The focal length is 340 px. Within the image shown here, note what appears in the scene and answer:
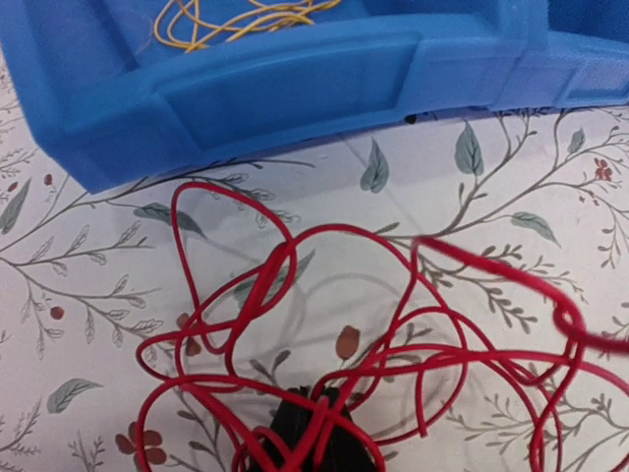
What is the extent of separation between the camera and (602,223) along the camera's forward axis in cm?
12.0

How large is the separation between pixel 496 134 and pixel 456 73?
2.49 inches

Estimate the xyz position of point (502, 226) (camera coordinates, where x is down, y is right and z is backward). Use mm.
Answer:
(-2, 77, -120)

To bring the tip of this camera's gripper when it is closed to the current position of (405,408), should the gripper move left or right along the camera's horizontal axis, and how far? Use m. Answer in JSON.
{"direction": "right", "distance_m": 0.030}

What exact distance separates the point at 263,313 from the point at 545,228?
12.0cm

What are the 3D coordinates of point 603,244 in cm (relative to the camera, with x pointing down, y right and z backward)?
(0.6, 13.7, -11.5)

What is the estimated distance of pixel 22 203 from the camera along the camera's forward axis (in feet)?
0.424

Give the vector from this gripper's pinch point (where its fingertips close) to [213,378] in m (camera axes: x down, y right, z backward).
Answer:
(-0.006, -0.031, -0.001)

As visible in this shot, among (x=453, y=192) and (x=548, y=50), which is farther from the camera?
(x=453, y=192)

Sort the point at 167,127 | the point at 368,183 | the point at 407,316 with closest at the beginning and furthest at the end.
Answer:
the point at 167,127 → the point at 407,316 → the point at 368,183

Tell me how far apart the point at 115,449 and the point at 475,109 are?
21.1cm

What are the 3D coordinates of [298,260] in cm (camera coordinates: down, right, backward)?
(1.0, -0.5, -11.6)

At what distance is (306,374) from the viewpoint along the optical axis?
10.1 cm

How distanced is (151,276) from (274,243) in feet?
0.158

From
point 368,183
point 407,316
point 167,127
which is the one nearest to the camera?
point 167,127

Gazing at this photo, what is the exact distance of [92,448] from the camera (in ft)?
0.289

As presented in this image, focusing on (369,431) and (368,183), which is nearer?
(369,431)

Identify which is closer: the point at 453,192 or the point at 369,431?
the point at 369,431

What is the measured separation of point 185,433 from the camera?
9.3 cm

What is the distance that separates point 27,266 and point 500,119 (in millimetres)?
238

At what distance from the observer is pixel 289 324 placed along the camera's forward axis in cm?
10.8

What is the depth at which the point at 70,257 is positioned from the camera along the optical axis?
4.63 inches

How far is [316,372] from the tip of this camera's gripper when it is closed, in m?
0.010

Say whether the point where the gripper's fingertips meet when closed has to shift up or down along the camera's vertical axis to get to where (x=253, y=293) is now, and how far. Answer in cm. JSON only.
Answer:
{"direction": "up", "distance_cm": 3.1}

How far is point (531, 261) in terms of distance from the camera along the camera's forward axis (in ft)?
0.374

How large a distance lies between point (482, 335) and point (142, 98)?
0.129 m

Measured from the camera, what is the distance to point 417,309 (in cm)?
10.9
